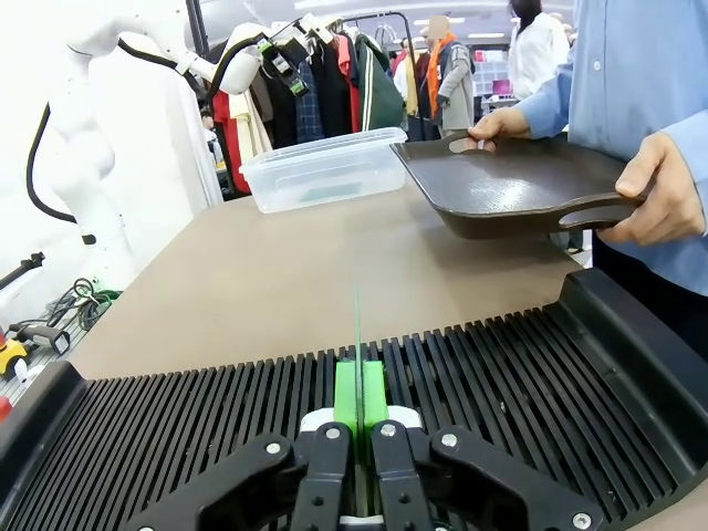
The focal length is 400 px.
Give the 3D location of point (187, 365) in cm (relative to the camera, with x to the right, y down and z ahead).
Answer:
(-15.2, 8.4, 33.5)

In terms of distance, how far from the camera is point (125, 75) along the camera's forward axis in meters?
1.532

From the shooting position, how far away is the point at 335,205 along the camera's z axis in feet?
2.426

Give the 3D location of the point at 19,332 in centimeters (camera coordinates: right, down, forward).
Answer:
(-78.2, 13.8, 68.7)

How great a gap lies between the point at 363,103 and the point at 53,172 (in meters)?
1.369

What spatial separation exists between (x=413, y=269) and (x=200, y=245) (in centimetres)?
42.5

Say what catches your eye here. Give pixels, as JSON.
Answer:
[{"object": "PCB", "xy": [357, 332]}]

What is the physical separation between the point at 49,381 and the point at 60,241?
1.416 meters

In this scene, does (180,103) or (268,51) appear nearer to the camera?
(268,51)

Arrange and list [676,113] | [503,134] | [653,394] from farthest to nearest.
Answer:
[503,134] → [676,113] → [653,394]

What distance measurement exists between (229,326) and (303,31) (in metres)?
0.633

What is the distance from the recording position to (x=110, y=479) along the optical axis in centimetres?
19.2

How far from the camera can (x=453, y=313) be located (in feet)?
1.108

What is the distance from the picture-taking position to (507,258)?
1.360 feet

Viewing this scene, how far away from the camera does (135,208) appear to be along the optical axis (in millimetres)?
1779

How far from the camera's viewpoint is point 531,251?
41.6cm

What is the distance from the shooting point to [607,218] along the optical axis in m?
0.293

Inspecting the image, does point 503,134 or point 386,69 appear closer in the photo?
point 503,134
